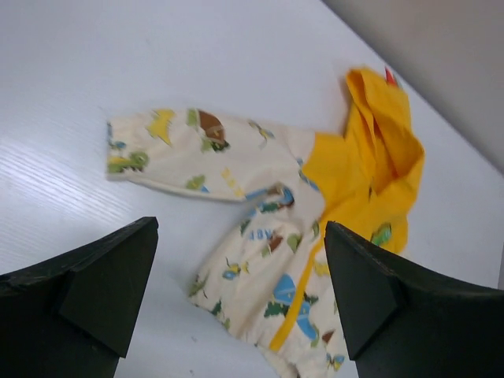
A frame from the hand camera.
To be in line with the yellow strip at (303, 295), the fingertips should slide 7.7 centimeters right.
To be level with the yellow strip at (303, 295), the gripper must still advance 7.8 centimeters.
